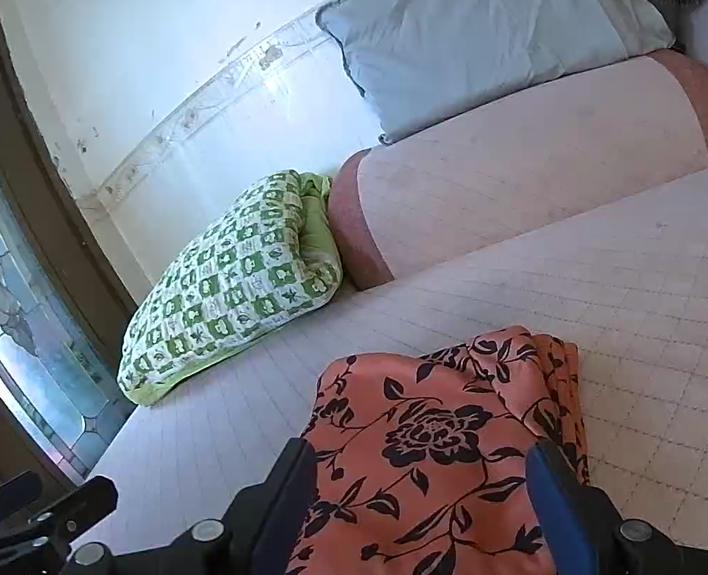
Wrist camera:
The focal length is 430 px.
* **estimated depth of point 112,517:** 49 cm
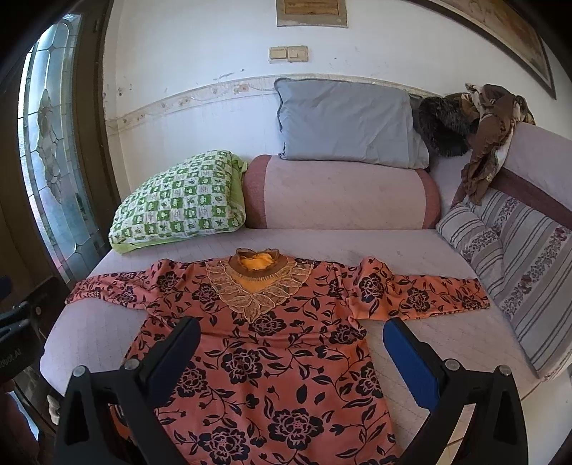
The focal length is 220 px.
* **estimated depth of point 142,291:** 46 cm
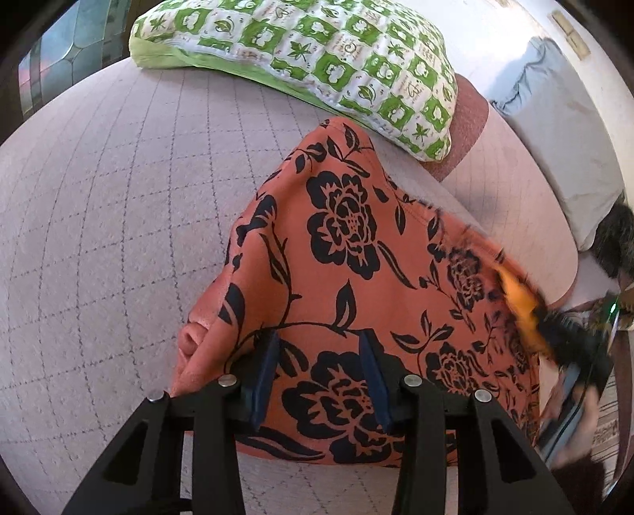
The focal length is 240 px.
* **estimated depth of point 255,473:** 9 cm
